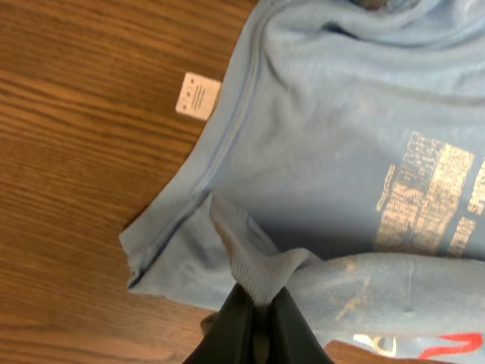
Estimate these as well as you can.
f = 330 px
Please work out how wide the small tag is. About 2.4 centimetres.
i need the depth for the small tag About 21.5 centimetres.
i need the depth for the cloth About 22.7 centimetres.
